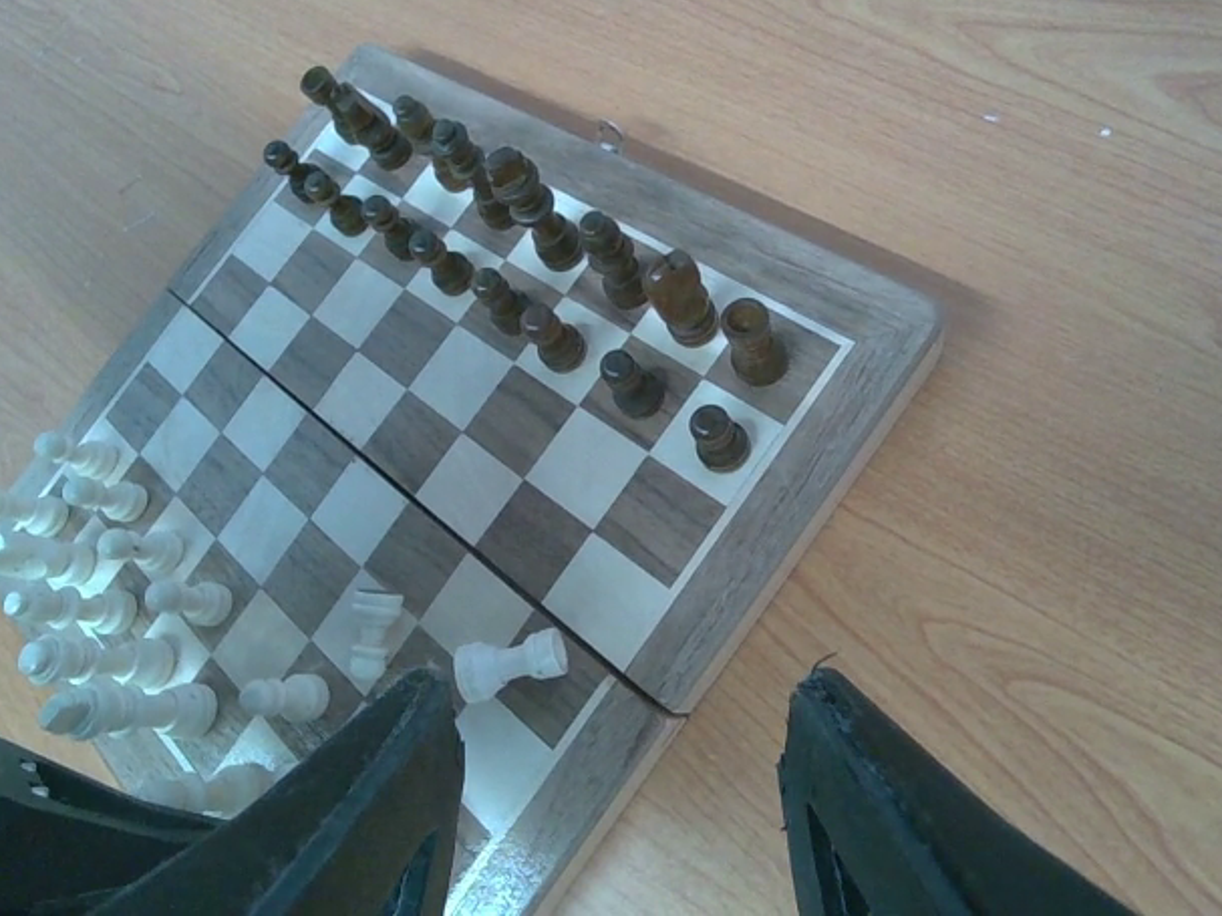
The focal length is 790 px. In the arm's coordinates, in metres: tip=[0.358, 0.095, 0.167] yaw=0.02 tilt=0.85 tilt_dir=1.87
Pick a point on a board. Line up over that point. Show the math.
Board: at (657, 554)
Spot straight below the gripper: (780, 723)
Error right in the picture ≈ -0.030 m
Error up in the picture ≈ 0.047 m
Picture right, in the arm's axes = (cos(yaw), sin(yaw)) = (cos(0.02), sin(0.02)) = (1.000, 0.020)
Picture up, in the arm's axes = (-sin(yaw), cos(yaw)) = (-0.020, 1.000)
Move = error right × picture right + error up × picture up = -0.030 × (1.000, 0.020) + 0.047 × (-0.020, 1.000) = (-0.031, 0.046) m
Goal = tip + move = (0.358, 0.095) + (-0.031, 0.046) = (0.327, 0.141) m
Distance to move = √((-0.031)² + 0.046²) = 0.055 m
Lined up before the move (within 0.02 m)? 0.055 ≥ 0.02, so no
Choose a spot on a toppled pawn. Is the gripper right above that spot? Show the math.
Toppled pawn: at (719, 437)
Spot straight below the gripper: (780, 723)
Error right in the picture ≈ -0.006 m
Error up in the picture ≈ 0.073 m
Picture right, in the arm's axes = (cos(yaw), sin(yaw)) = (cos(0.02), sin(0.02)) = (1.000, 0.020)
Picture up, in the arm's axes = (-sin(yaw), cos(yaw)) = (-0.020, 1.000)
Move = error right × picture right + error up × picture up = -0.006 × (1.000, 0.020) + 0.073 × (-0.020, 1.000) = (-0.007, 0.073) m
Goal = tip + move = (0.358, 0.095) + (-0.007, 0.073) = (0.351, 0.168) m
Distance to move = √((-0.007)² + 0.073²) = 0.073 m
Lined up (within 0.02 m)? 0.073 ≥ 0.02, so no
